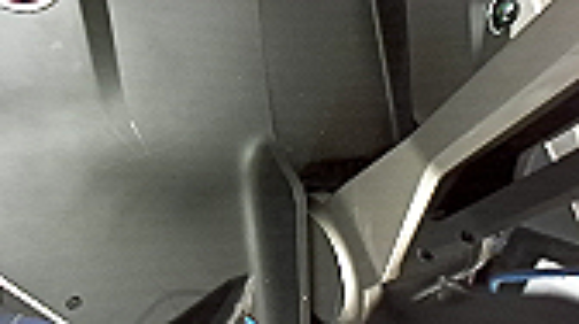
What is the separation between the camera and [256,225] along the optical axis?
11.08 inches

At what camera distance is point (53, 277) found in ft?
0.71

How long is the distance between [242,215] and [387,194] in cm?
12.8

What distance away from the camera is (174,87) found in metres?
0.25

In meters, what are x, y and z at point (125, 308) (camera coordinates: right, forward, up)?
(-0.125, 0.242, -0.108)

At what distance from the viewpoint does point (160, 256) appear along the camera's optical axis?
0.823 feet

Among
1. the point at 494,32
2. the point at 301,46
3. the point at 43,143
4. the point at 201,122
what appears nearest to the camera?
the point at 43,143

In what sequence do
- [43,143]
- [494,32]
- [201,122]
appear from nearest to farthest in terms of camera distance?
[43,143]
[201,122]
[494,32]

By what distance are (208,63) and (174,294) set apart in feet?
0.64

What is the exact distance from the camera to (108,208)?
0.23m

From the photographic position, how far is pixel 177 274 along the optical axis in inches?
10.17

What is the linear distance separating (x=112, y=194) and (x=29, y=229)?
2.13 inches

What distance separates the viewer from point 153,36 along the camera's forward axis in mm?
239

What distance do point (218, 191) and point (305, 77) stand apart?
0.16 metres

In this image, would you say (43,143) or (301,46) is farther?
(301,46)

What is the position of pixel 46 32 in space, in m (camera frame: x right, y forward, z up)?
(-0.160, 0.205, 0.092)

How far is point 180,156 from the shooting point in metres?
0.25

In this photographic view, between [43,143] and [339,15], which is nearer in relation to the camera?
[43,143]

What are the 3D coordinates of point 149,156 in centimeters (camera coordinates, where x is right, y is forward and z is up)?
(-10.6, 24.3, 1.1)

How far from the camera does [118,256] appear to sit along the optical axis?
23.7cm

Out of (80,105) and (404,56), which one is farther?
(404,56)

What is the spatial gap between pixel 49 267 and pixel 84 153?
83mm

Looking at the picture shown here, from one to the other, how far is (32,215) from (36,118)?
0.216 ft
